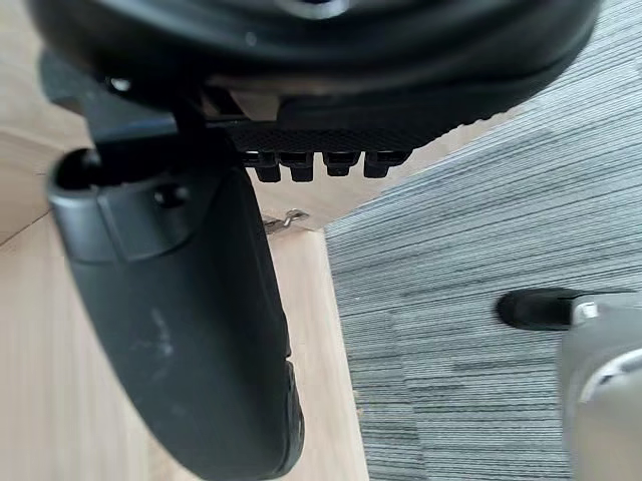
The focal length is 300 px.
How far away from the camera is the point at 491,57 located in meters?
0.047

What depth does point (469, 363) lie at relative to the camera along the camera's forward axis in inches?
21.20

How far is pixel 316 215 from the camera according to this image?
1.982ft

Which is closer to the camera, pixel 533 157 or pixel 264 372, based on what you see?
pixel 264 372

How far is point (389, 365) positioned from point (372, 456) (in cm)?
18.6

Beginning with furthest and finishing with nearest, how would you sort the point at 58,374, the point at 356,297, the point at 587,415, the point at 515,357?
1. the point at 356,297
2. the point at 515,357
3. the point at 58,374
4. the point at 587,415

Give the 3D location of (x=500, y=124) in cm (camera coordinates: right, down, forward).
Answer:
(32.0, -21.8, 55.3)

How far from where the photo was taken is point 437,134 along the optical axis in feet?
0.244

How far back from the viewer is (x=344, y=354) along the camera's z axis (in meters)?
0.649

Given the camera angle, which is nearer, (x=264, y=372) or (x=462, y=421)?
(x=264, y=372)

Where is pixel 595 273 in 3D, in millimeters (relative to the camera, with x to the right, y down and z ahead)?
(420, 46, 466)

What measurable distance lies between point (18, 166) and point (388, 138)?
0.367 m

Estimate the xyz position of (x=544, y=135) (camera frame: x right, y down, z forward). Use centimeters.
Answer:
(37.8, -18.6, 52.0)

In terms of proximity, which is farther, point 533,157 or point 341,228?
point 341,228

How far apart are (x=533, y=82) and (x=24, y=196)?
1.467ft

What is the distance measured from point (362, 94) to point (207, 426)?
0.071 meters

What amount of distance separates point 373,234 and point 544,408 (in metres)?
0.413

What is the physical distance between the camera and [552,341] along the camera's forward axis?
485 millimetres

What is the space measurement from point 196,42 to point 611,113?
673mm

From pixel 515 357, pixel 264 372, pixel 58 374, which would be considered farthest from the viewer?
pixel 515 357

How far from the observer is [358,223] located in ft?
2.200

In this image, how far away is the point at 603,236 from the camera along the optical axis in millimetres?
466

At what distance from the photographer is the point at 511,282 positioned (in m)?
0.520
